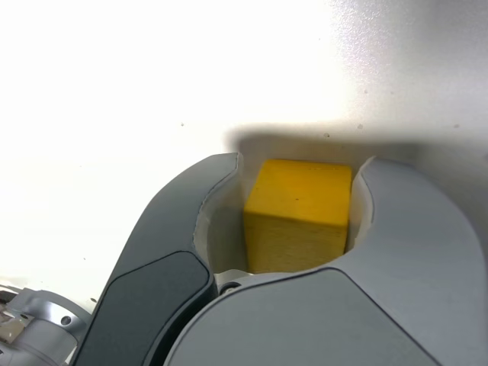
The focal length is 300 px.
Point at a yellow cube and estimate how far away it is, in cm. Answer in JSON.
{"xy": [297, 205], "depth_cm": 11.4}
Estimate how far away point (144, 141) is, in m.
0.168
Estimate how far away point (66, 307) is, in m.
0.364
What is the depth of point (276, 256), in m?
0.120
